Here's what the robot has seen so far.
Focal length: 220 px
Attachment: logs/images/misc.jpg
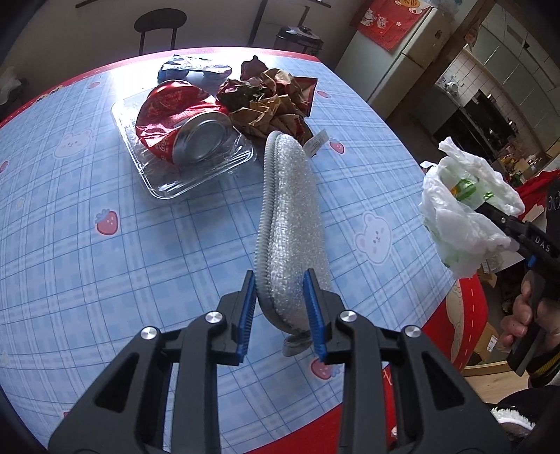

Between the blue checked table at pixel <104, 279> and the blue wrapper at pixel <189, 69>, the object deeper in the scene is the blue wrapper.
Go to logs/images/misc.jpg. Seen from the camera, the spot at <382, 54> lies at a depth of 41 inches.
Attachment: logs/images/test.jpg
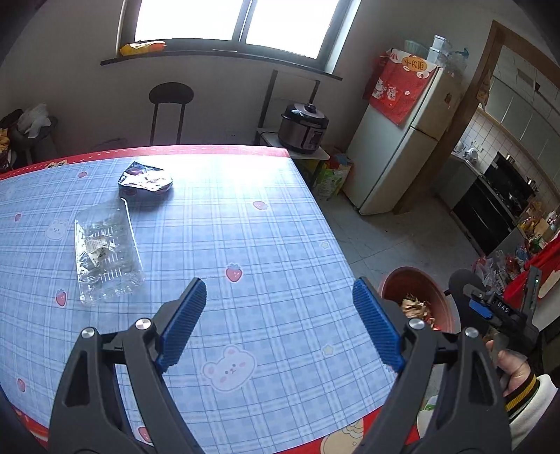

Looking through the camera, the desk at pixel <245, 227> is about 15 inches away.
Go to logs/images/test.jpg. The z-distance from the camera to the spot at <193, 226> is 14 inches.
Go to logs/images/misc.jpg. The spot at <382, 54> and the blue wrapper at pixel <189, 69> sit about 61 inches from each other.
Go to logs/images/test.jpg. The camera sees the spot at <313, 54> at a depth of 49 inches.
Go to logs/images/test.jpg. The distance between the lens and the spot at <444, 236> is 80 inches.
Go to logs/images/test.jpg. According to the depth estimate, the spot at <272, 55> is 44 inches from the camera.
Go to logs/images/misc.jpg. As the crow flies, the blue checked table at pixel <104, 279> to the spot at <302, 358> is 7 inches.
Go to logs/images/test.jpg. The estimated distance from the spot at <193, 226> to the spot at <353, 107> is 68 inches.
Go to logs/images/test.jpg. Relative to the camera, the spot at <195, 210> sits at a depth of 15 inches.
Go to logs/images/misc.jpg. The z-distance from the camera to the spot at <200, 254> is 7 inches.
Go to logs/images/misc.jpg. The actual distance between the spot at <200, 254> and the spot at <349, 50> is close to 74 inches.
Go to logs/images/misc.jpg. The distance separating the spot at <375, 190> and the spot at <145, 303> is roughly 12 inches.
